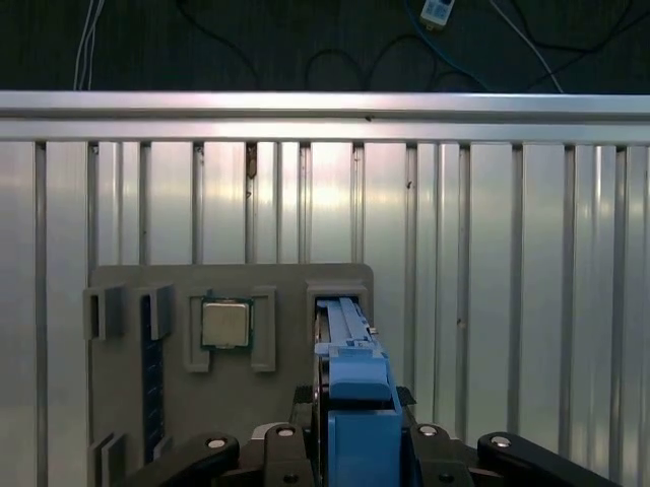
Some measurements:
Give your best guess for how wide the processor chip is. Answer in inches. 1.3 inches
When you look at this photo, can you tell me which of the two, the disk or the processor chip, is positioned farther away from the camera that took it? the processor chip
